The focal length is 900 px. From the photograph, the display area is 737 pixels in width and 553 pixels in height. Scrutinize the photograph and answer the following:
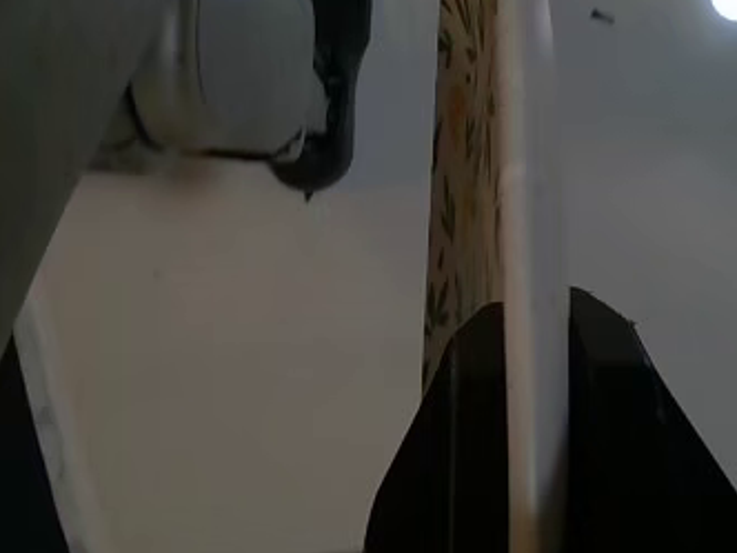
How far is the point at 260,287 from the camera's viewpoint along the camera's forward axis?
676 millimetres

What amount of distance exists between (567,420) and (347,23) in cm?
54.9

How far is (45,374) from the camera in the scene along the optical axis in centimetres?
72.0

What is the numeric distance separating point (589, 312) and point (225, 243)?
592mm

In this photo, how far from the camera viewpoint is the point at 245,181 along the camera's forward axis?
649 mm

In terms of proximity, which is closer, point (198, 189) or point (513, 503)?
point (513, 503)

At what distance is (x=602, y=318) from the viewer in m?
0.088

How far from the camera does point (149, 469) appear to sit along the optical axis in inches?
28.95

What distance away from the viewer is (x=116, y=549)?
760mm

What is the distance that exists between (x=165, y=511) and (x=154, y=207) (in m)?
0.246

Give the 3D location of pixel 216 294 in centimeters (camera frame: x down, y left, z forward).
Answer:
(1.1, 11.1, 68.2)

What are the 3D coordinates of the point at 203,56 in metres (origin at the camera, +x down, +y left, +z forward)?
(-0.065, 0.049, 0.266)

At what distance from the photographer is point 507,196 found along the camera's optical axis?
82mm

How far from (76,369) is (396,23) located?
35.5 centimetres

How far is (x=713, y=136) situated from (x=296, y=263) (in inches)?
12.34

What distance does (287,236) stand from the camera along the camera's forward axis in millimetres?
660

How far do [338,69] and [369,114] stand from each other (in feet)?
0.124

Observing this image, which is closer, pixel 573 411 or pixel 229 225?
pixel 573 411

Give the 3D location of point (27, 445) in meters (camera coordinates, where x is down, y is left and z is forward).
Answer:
(0.130, 0.267, 0.759)

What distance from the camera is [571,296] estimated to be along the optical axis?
0.300 feet
